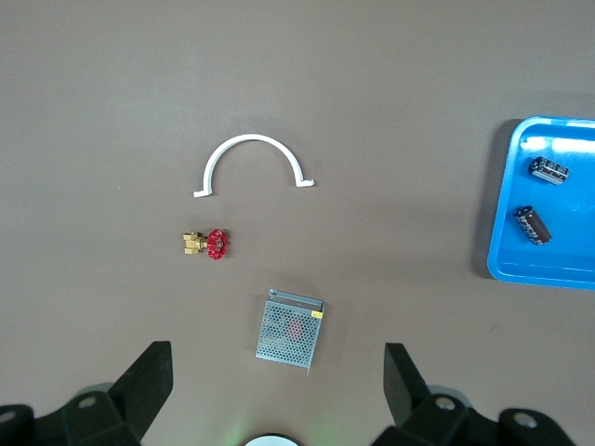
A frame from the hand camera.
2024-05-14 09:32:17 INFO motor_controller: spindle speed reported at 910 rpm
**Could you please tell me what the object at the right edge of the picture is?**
A blue plastic tray

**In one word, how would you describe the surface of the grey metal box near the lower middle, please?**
Perforated

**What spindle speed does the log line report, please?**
910 rpm

**I need the actual distance from point (28, 198) to the red-handled brass valve at (208, 244), not the on-screen one. Report lengths in centimetres. Round it. Answer in JSON.**
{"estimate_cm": 35}

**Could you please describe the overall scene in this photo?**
Several objects are spread out on a plain grey-brown surface, including a white curved piece, a small valve and a perforated metal box. A blue tray on the right holds two dark cylindrical items. Black gripper fingers reach in from the bottom corners, with part of a pale round object between them.

**From where this photo was taken, how far away is the red-handled brass valve at (208, 244) (centimetres)? Round it. Answer in JSON.**
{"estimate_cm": 60}

